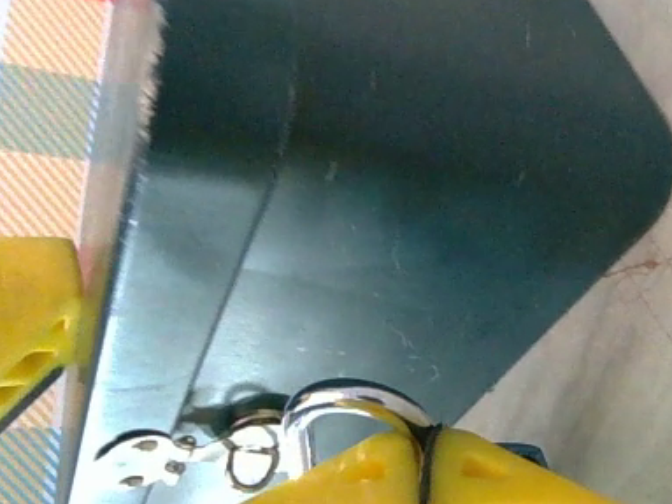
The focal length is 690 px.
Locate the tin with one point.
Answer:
[386,104]

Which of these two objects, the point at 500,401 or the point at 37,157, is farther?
the point at 37,157

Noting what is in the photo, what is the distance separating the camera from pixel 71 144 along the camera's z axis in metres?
0.727

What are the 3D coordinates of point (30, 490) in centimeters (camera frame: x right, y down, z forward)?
(-28.3, 22.2, 69.1)

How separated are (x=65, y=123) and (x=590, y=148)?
71.6 cm

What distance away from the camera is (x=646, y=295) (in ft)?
0.329

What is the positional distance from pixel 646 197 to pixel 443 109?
0.036 metres

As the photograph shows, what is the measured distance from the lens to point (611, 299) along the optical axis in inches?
4.24

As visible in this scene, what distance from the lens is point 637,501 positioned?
9.9 centimetres

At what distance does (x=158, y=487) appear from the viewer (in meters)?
0.148

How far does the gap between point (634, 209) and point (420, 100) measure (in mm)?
38

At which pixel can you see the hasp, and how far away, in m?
[150,455], 0.130 m

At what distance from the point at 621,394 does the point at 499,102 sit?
5.0cm

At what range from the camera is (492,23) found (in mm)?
97

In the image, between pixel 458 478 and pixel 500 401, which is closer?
pixel 458 478

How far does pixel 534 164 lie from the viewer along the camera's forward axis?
0.089 m

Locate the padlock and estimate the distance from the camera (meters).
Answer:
(348, 403), 0.098 meters

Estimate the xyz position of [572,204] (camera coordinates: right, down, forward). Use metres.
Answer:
(0.033, -0.007, 0.093)

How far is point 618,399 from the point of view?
10.4cm

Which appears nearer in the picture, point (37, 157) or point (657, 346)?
point (657, 346)
